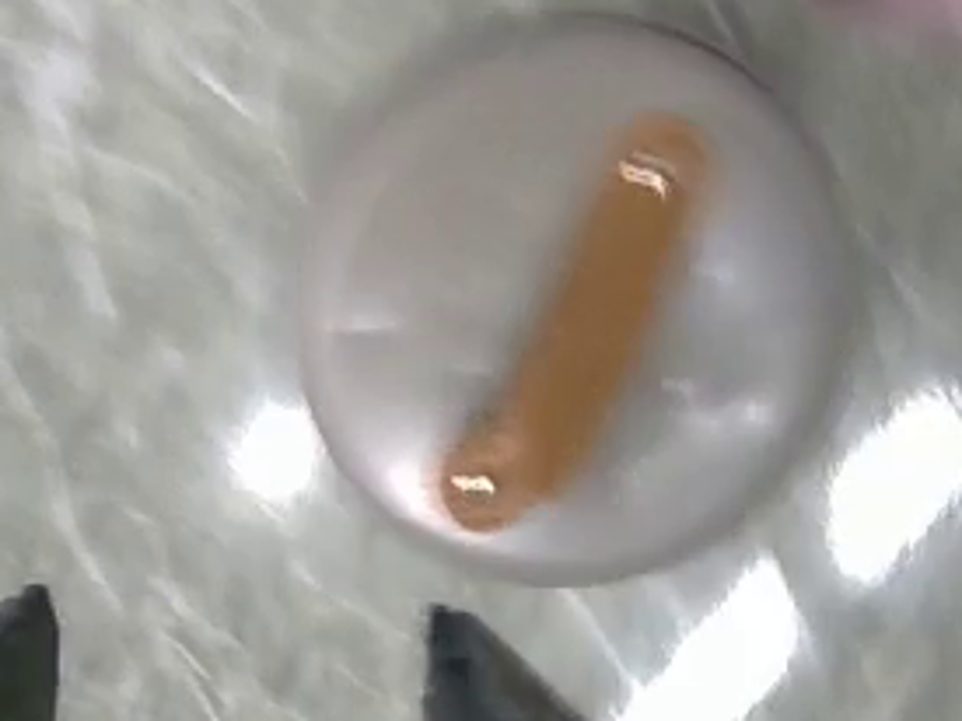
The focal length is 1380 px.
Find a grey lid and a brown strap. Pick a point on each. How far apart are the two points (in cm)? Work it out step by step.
Grey lid: at (456, 197), depth ≈ 24.8 cm
Brown strap: at (519, 460), depth ≈ 25.0 cm
Offset in the image plane ≈ 4.9 cm
Depth offset = 25.0 - 24.8 = 0.2 cm
Straight-line distance = sqrt(offset in the image plane^2 + depth offset^2) = sqrt(4.9^2 + 0.2^2) = 4.9 cm
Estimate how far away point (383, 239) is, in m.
0.25
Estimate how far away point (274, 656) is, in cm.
47.4
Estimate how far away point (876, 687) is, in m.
0.42
